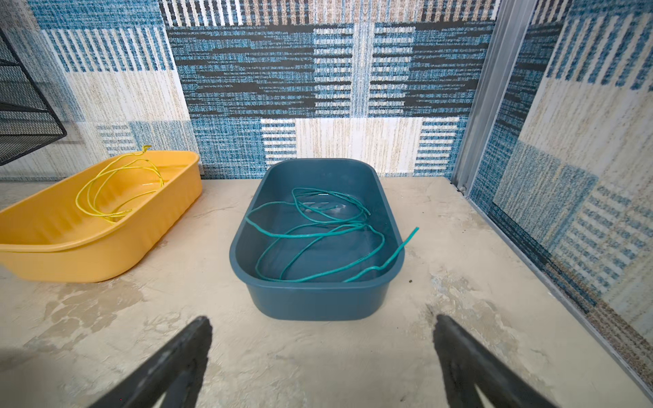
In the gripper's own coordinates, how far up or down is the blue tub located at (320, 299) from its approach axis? 2.7 in down
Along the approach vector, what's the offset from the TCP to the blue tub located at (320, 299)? 3.0 in
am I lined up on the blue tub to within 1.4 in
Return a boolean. False
